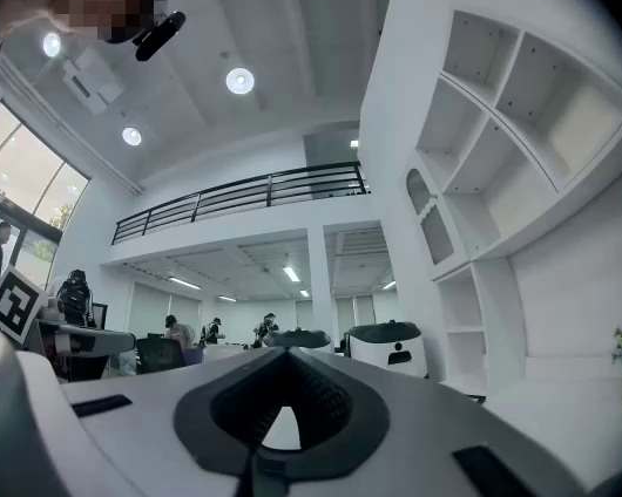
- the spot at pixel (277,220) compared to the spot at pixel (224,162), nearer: The spot at pixel (277,220)
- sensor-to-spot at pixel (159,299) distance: 4.60 meters
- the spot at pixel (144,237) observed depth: 2.77 meters
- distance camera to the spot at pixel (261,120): 3.62 meters
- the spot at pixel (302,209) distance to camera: 2.53 meters
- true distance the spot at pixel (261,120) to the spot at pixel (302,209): 2.92 meters
